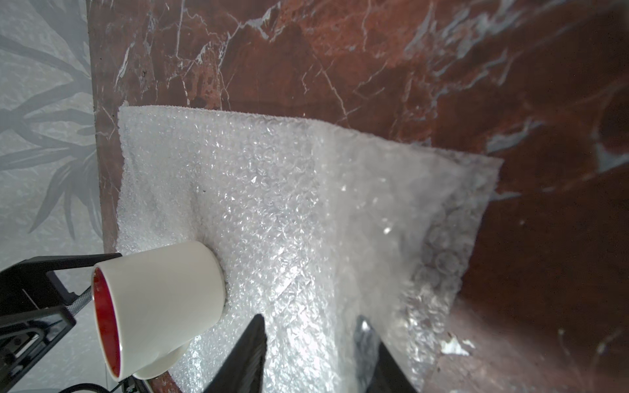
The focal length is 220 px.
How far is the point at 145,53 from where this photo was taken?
0.984 ft

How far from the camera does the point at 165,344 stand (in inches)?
6.82

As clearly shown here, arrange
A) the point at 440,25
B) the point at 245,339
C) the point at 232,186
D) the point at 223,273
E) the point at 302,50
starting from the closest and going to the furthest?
the point at 245,339, the point at 440,25, the point at 302,50, the point at 232,186, the point at 223,273

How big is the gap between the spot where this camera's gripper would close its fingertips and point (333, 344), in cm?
5.7

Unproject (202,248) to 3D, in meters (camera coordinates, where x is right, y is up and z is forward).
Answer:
(-0.102, -0.046, 0.215)

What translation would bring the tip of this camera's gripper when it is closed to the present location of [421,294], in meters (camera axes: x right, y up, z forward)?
(0.055, 0.007, 0.013)

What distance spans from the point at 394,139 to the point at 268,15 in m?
0.130

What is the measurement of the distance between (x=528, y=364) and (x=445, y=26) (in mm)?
139

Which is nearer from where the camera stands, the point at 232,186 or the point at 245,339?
the point at 245,339

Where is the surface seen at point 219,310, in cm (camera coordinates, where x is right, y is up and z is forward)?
(-8.2, -9.9, 20.8)

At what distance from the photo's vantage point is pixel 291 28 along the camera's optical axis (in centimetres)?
15.0

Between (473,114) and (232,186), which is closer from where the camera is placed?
(473,114)

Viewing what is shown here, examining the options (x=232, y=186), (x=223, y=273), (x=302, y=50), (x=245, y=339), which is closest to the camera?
(x=245, y=339)

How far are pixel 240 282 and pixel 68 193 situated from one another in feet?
2.012

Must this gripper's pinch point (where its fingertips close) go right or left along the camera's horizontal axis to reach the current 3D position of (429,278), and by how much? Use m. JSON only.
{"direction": "right", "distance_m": 0.058}

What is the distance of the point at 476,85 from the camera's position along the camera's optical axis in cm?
9.4

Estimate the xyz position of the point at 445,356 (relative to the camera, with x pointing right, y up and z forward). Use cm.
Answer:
(6.8, -7.3, 10.9)

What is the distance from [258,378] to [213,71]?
225mm

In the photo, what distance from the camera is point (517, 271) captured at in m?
0.090

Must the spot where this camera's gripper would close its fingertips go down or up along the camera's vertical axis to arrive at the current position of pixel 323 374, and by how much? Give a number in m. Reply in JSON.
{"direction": "down", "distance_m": 0.058}

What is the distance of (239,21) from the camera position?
0.181m

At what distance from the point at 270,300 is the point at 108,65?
0.511 m

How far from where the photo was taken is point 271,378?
0.176 meters

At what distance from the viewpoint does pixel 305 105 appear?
14.7 cm

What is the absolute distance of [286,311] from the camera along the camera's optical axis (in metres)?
0.159

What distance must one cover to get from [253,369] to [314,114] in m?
0.128

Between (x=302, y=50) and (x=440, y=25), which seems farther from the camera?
(x=302, y=50)
